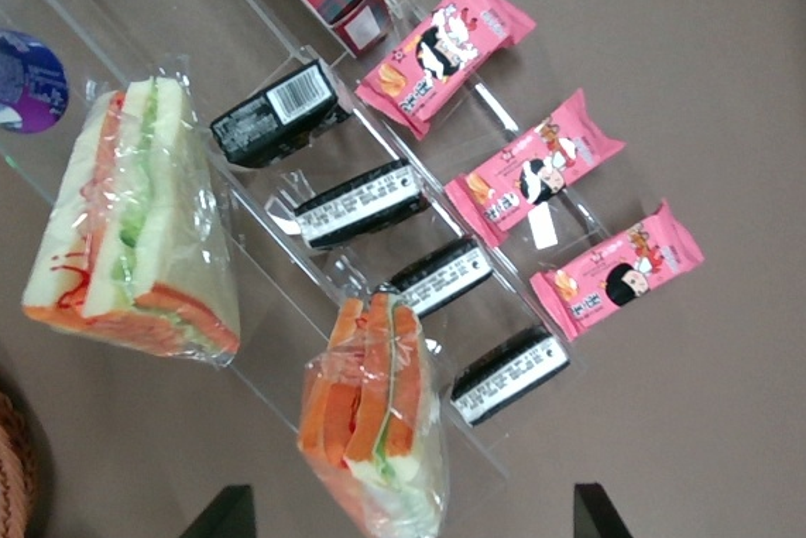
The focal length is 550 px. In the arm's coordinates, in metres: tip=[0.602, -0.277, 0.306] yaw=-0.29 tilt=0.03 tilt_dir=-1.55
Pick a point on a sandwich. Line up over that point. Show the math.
Sandwich: at (131, 266)
Going straight down, the gripper lands at: (430, 390)
Error right in the picture: about -0.114 m
Error up in the picture: about 0.060 m
Picture right, in the arm's axes = (cos(yaw), sin(yaw)) = (cos(-0.29), sin(-0.29)) = (0.958, -0.286)
Picture up, in the arm's axes = (-sin(yaw), cos(yaw)) = (0.286, 0.958)
Move = error right * picture right + error up * picture up = -0.114 * (0.958, -0.286) + 0.060 * (0.286, 0.958) = (-0.092, 0.090) m
Goal = tip + move = (0.602, -0.277) + (-0.092, 0.090) = (0.510, -0.187) m
Distance to move = sqrt((-0.092)^2 + 0.090^2) = 0.129 m
Already lined up (within 0.02 m)? 0.129 >= 0.02, so no
